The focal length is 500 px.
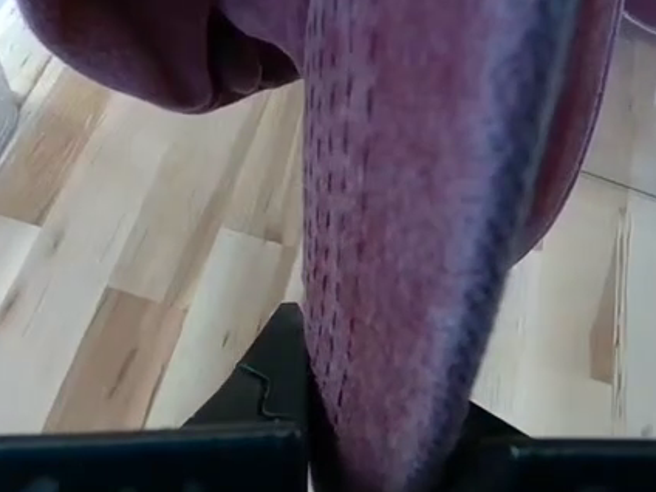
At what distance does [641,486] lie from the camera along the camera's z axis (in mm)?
37

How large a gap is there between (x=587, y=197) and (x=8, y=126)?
343mm

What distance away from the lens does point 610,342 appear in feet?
0.927

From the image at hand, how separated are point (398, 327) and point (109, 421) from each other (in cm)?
21.1

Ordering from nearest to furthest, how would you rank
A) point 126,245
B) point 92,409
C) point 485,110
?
point 485,110, point 92,409, point 126,245

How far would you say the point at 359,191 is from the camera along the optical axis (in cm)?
6.0

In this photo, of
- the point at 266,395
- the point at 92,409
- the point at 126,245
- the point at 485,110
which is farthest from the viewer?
the point at 126,245

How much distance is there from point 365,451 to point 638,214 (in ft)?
1.033

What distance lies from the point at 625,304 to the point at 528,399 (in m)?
0.085

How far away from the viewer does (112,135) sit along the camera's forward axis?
0.909 feet

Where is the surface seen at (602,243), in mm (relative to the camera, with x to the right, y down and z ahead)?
(159, -1, 305)

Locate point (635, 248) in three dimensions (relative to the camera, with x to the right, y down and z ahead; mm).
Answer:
(179, 1, 308)

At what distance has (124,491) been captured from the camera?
0.110 ft

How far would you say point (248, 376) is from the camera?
7.3cm

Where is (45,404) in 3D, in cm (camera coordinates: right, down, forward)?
(-13.1, 7.4, 22.0)

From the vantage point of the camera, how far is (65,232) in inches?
9.89

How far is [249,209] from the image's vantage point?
27.5 centimetres

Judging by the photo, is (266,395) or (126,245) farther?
(126,245)

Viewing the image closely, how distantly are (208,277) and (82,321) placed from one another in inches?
2.56

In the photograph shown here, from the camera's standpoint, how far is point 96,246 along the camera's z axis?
0.825ft

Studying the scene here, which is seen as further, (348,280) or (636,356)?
(636,356)

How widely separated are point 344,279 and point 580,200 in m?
0.292

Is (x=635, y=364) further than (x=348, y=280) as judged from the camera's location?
Yes
